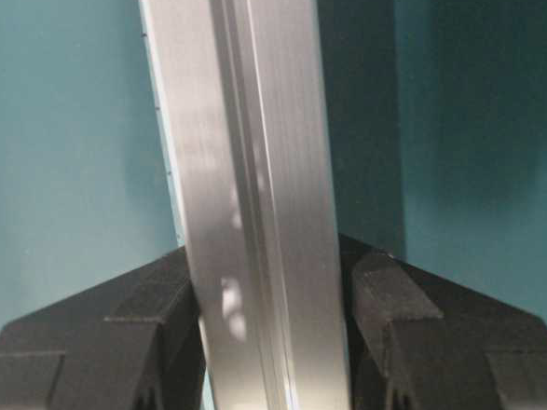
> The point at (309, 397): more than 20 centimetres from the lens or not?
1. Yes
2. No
2
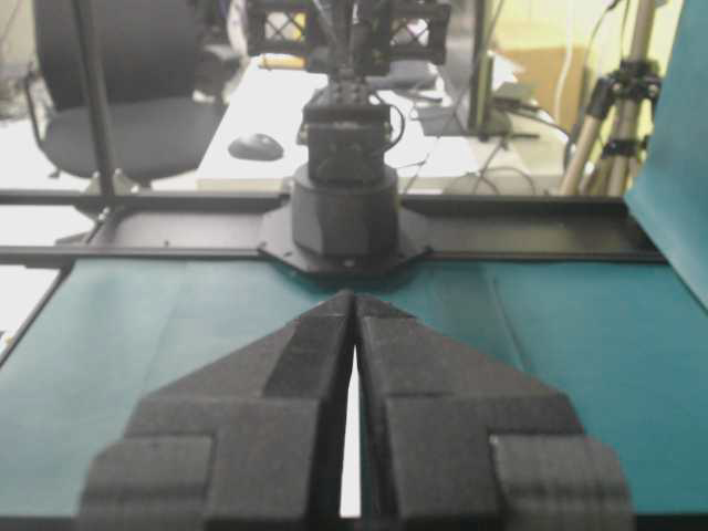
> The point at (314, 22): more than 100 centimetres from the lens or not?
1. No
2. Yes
1
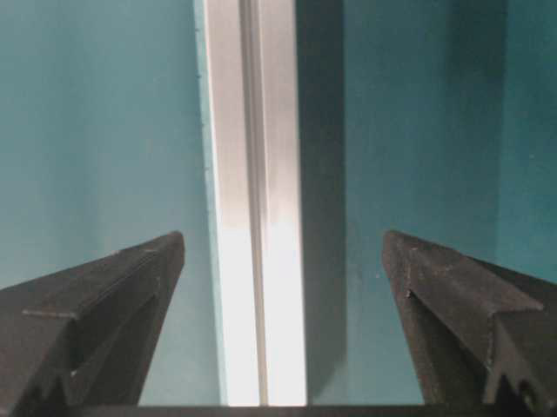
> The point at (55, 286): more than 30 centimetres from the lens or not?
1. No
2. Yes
1
